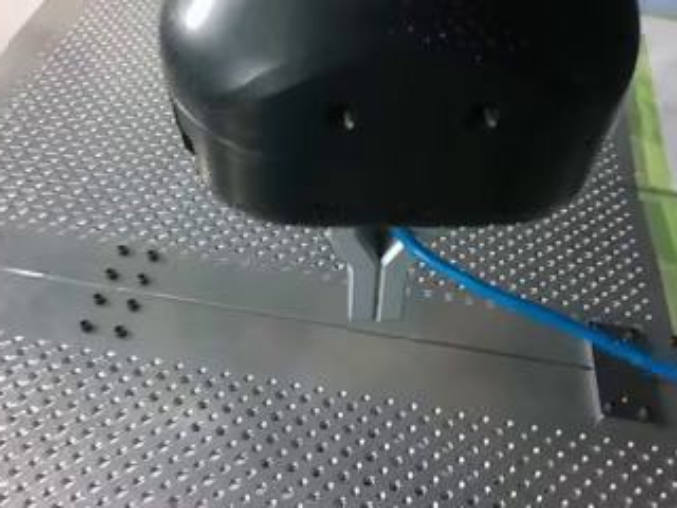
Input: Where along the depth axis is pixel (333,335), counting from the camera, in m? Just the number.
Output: 0.575
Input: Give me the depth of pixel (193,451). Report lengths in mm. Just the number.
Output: 493
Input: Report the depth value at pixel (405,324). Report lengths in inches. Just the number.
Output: 23.2
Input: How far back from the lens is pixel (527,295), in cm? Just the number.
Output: 62.5
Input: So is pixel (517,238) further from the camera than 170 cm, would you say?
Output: no
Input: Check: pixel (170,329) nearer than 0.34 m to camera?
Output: no
